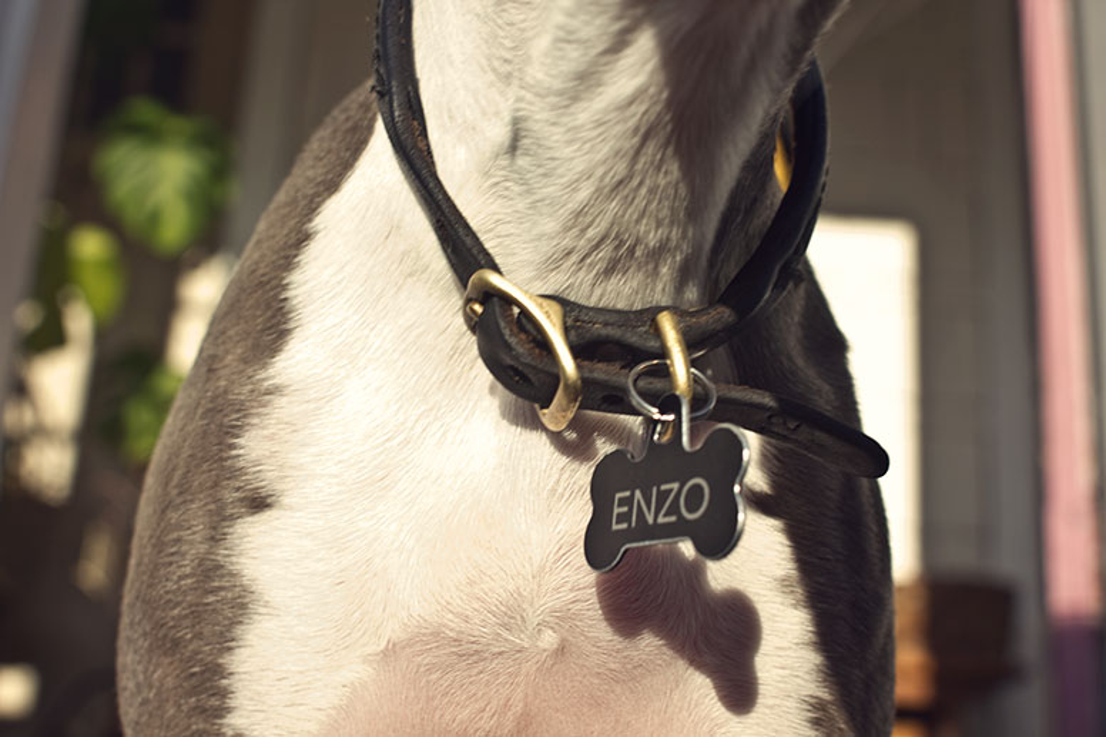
direct distance the bone-shaped dog tag near 669,496–the metal buckle near 549,332	2 inches
